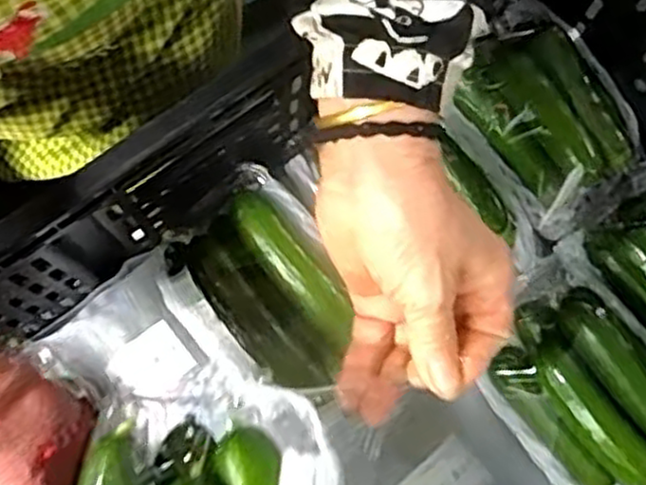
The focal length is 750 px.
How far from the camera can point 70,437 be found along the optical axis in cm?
32.5

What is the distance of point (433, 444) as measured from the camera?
1.706 feet

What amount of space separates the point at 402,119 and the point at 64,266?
0.255 m

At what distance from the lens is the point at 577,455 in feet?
1.608

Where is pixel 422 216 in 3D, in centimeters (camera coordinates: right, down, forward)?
(4.3, -1.1, 32.2)

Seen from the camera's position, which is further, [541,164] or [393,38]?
[541,164]

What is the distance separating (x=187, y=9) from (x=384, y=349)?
0.916 ft

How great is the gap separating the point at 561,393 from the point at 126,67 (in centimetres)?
36.6

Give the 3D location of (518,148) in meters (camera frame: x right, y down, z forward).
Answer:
(0.141, -0.068, 0.536)

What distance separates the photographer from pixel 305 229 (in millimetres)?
501

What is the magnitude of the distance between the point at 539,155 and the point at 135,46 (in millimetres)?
295

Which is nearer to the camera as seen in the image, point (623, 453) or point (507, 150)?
point (623, 453)

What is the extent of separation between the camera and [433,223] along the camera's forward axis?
324mm

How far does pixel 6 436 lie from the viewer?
30.8cm

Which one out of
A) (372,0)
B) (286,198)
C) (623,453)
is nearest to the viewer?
(372,0)

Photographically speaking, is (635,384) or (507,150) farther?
(507,150)

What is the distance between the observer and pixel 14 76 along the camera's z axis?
1.673 ft

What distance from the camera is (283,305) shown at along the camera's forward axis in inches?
19.01

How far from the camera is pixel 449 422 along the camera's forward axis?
53.2 centimetres

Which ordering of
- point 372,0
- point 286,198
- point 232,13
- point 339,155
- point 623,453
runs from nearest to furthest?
point 372,0, point 339,155, point 623,453, point 286,198, point 232,13

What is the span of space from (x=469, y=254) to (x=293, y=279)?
0.171 meters

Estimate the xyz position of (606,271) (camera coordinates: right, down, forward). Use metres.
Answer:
(0.198, 0.020, 0.524)

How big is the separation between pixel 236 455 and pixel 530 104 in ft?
1.092
